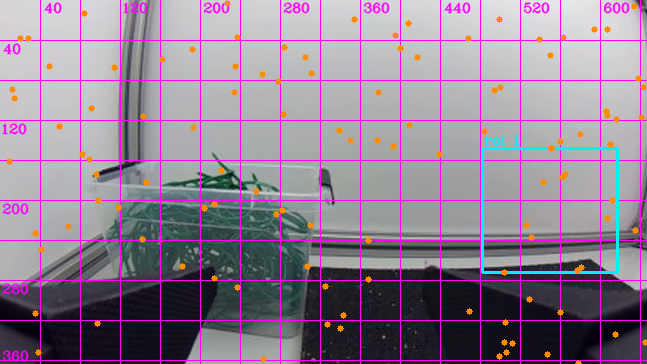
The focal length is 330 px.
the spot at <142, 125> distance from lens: 59.4 centimeters
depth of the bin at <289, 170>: 47.2 centimeters
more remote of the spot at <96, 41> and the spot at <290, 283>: the spot at <96, 41>
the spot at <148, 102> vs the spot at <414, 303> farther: the spot at <148, 102>
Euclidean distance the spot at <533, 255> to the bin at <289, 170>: 55.8 centimeters
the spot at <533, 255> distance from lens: 60.7 centimeters
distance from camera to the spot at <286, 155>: 62.0 centimeters
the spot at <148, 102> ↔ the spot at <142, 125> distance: 5.0 centimeters
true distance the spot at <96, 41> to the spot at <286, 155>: 42.4 centimeters
